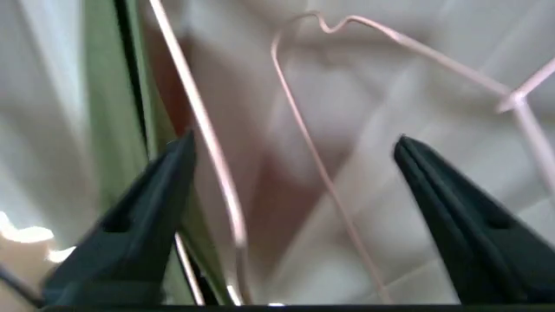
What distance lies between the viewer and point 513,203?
37.4 cm

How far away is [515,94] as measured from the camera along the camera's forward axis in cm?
27.3

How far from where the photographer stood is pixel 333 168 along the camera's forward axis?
414 mm

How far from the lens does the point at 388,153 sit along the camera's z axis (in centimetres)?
37.1

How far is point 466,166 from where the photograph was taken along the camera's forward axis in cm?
34.5

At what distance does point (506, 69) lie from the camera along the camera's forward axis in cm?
26.1

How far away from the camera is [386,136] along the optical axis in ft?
1.16
